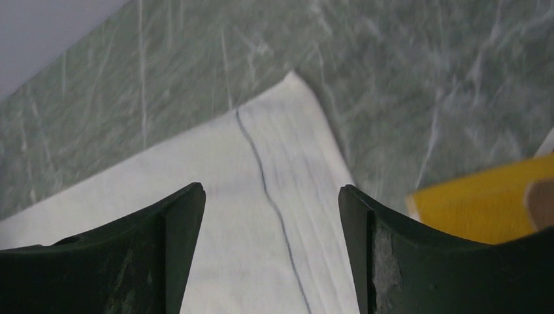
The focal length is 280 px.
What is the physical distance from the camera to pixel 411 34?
214 millimetres

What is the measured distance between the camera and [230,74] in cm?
27.6

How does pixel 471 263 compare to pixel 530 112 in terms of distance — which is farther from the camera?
pixel 530 112

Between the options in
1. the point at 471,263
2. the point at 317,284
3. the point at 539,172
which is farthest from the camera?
the point at 317,284

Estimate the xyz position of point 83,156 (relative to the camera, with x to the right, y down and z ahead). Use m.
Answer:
(-0.253, 0.000, 0.358)

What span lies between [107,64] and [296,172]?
0.280 m

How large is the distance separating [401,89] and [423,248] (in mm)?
180

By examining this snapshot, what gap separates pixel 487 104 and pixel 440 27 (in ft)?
0.214

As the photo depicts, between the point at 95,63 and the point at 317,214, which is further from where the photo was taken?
the point at 95,63

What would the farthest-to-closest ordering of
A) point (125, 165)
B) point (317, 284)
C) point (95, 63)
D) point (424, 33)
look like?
point (95, 63) → point (125, 165) → point (317, 284) → point (424, 33)

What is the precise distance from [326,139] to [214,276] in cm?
17.1

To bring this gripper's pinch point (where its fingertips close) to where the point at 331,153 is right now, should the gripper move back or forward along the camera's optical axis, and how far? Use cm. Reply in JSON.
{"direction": "forward", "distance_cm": 8.6}

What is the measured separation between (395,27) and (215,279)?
273 mm

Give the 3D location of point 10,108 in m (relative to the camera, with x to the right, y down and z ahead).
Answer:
(-0.417, -0.072, 0.430)

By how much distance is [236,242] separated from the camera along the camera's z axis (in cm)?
26.6

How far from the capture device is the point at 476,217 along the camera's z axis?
0.609ft

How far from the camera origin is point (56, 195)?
37.8 cm

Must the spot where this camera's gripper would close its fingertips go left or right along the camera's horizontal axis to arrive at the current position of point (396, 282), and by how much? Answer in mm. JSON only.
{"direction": "right", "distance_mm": 36}

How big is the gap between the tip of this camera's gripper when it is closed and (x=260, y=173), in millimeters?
111

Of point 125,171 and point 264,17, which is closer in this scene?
point 264,17

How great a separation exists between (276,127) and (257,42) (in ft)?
0.275

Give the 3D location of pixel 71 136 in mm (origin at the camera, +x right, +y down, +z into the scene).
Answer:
(-278, -25, 370)

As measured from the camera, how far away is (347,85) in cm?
23.2

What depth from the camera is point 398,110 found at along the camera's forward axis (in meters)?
0.216

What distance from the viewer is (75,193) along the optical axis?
36.3 cm

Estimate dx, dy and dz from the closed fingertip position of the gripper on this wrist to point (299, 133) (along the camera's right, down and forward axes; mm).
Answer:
(21, -38, 97)

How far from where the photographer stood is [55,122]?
1.262ft
